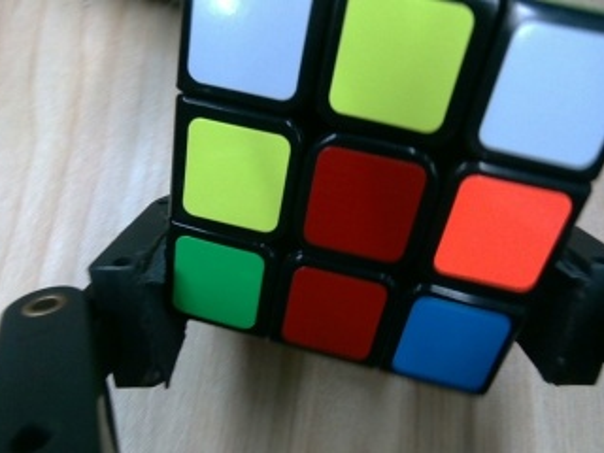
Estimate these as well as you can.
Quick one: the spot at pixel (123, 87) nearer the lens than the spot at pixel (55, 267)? Nope
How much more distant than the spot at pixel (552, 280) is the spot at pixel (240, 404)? The depth gap between the spot at pixel (552, 280) and the farther spot at pixel (240, 404) is 4 cm.
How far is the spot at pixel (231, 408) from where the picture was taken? The depth of the spot at pixel (231, 408) is 10 cm.
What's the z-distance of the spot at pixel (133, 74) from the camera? The spot at pixel (133, 74) lies at roughly 14 cm from the camera.
